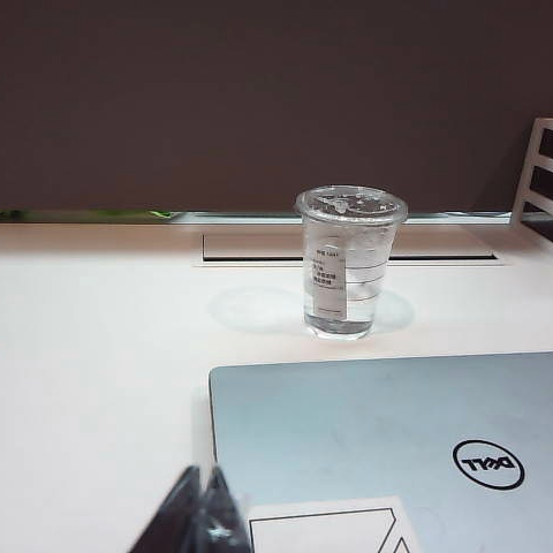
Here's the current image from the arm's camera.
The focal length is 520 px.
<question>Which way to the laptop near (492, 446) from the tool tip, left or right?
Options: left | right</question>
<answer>right</answer>
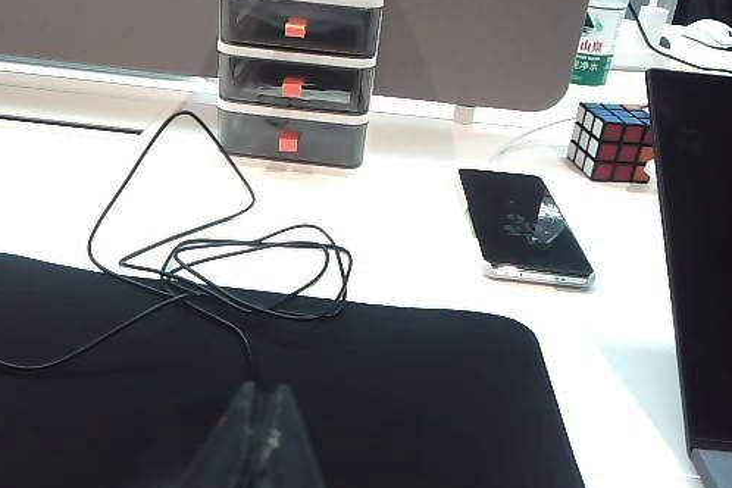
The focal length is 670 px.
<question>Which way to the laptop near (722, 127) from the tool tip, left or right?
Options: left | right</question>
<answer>right</answer>
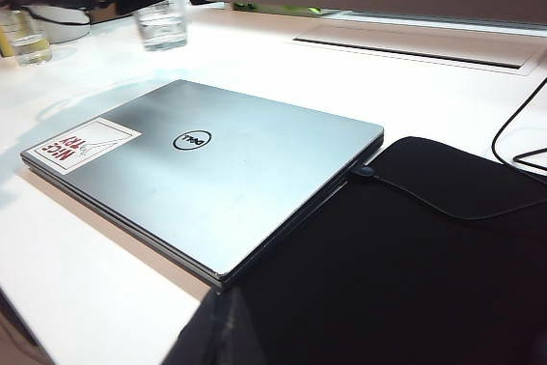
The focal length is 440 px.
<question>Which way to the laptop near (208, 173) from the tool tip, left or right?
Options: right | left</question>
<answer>left</answer>
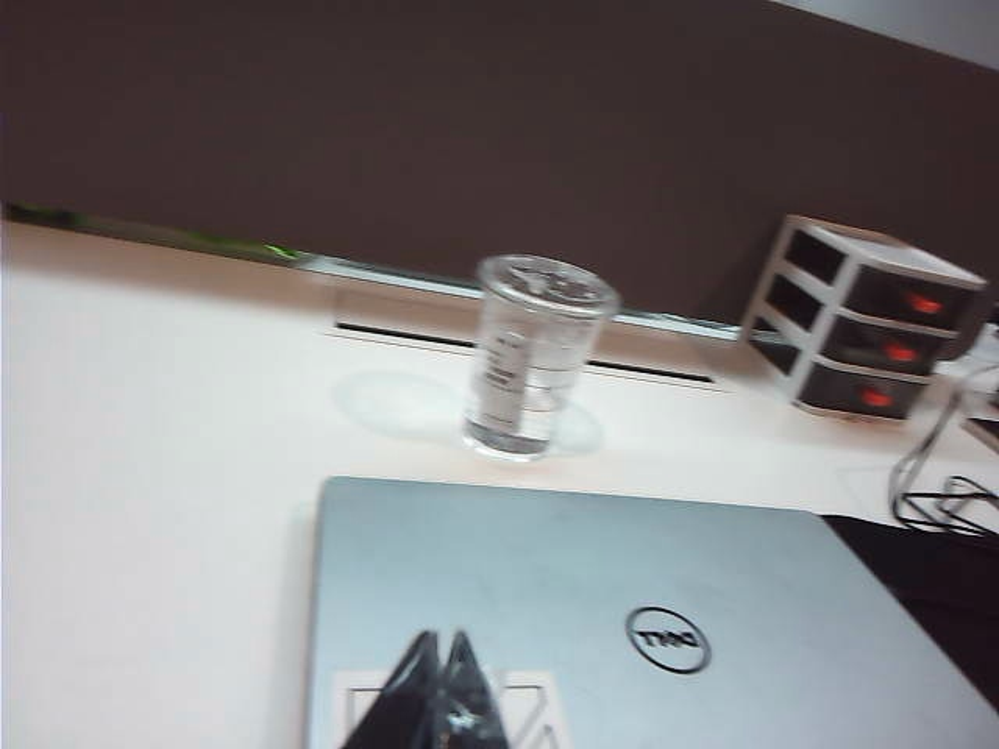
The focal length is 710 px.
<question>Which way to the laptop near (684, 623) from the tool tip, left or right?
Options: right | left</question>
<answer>right</answer>
